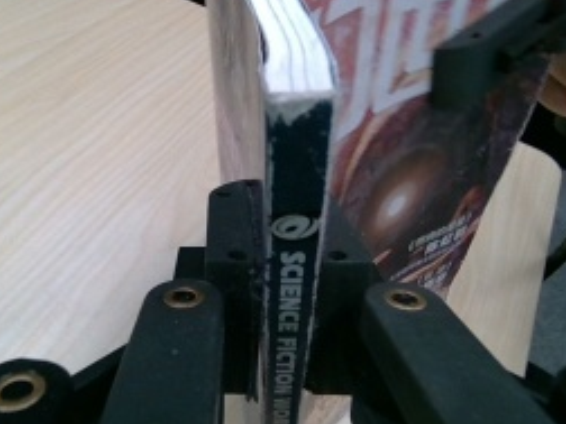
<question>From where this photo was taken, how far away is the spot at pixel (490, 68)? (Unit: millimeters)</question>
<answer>Around 159 mm.</answer>
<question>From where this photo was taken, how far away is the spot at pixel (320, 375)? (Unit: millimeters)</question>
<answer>Around 86 mm.</answer>
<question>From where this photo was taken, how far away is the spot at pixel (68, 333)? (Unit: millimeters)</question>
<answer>Around 288 mm.</answer>
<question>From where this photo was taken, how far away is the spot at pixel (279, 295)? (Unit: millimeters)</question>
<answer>Around 64 mm.</answer>
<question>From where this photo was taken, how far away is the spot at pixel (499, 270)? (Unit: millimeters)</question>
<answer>Around 389 mm.</answer>
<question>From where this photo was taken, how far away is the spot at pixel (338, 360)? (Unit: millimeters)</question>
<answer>Around 85 mm.</answer>
